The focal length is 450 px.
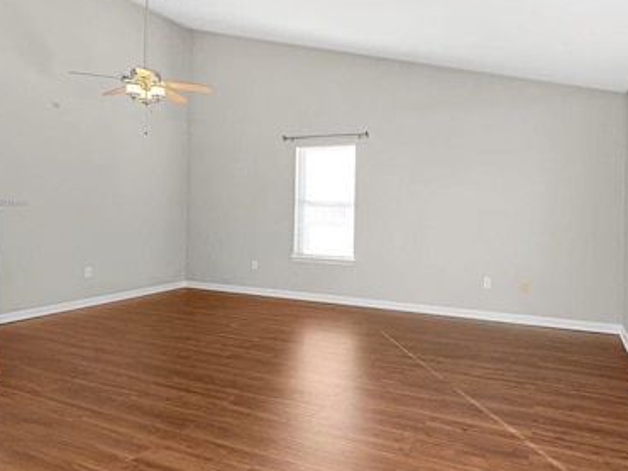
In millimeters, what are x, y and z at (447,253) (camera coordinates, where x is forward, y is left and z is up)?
(4834, -1508, -194)

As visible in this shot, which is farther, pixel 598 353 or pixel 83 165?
pixel 83 165

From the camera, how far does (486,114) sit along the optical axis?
14.9 ft

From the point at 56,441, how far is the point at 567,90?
4.75m

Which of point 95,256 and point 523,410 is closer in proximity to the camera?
point 523,410

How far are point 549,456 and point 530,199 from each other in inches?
116

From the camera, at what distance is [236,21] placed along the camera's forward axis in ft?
17.1

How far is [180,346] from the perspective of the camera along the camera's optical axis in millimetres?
4031

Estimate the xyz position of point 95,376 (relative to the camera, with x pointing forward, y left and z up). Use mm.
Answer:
(3377, 1396, -927)

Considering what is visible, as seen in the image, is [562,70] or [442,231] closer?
[562,70]

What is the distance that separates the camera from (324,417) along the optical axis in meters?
2.56

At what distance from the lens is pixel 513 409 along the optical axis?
8.29 ft

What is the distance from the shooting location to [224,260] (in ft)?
21.5

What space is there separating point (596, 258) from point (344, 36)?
3350 millimetres

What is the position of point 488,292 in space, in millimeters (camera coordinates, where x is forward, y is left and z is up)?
(4626, -1895, -609)

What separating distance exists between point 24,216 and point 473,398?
458cm

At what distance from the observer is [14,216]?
195 inches

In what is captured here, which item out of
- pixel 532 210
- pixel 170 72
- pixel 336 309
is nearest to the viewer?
pixel 532 210

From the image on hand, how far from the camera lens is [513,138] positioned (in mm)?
4391

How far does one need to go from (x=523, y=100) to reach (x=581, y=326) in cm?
237

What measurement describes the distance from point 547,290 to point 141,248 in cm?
493

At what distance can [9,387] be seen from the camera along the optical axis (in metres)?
3.25

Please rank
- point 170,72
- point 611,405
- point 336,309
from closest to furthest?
point 611,405 → point 336,309 → point 170,72
